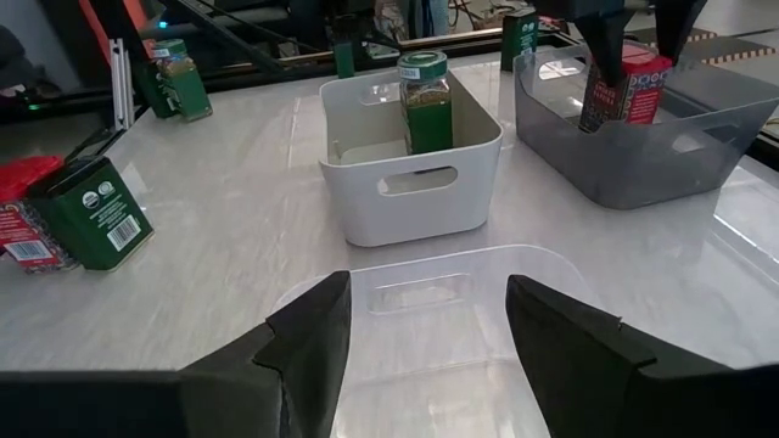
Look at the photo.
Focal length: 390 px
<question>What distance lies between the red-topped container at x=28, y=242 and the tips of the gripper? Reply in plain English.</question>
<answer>The distance from the fingertips to the red-topped container at x=28, y=242 is 37.9cm.</answer>
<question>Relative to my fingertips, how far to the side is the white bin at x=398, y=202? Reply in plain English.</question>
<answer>In the left-right direction, the white bin at x=398, y=202 is displaced from the claw by 0.5cm to the left.</answer>
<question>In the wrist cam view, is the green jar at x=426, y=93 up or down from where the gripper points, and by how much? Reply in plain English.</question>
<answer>In the tool frame, the up-or-down offset from the tool line to the green jar at x=426, y=93 is 3.9cm up.</answer>
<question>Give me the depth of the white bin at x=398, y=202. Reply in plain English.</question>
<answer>Looking through the camera, the white bin at x=398, y=202 is about 29.9cm away.</answer>
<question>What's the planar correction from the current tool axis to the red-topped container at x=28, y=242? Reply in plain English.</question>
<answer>The sideways and vertical offset from the gripper's axis to the red-topped container at x=28, y=242 is 31.3cm to the left and 7.5cm down.</answer>
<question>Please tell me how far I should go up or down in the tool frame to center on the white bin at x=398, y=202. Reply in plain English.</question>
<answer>The up/down move of the end effector in its own frame that lines it up with the white bin at x=398, y=202 is 3.7cm down.</answer>
